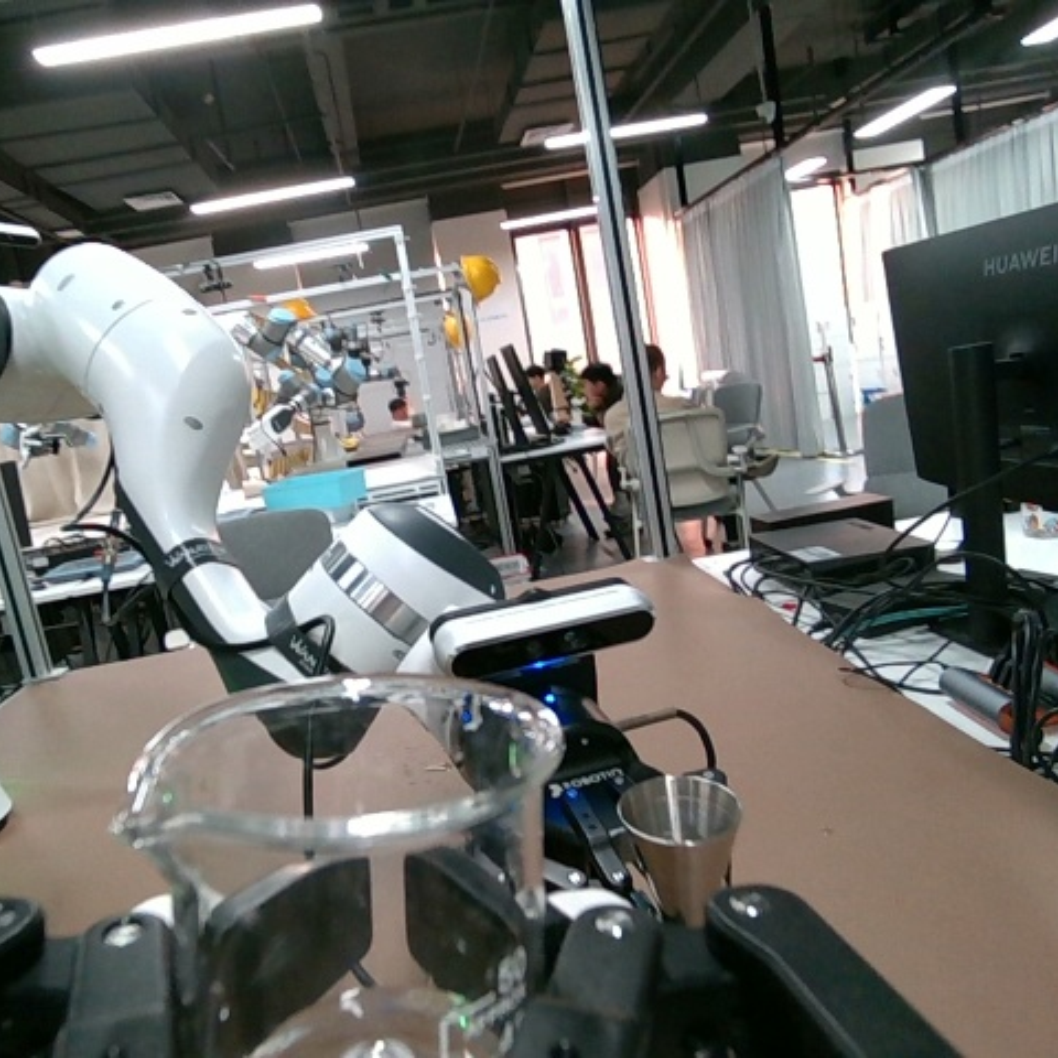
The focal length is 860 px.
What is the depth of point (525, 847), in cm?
10.5
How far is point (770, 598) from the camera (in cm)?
123.0
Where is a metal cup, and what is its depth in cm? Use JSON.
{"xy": [679, 834], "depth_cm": 34.9}
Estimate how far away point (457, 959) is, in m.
0.100
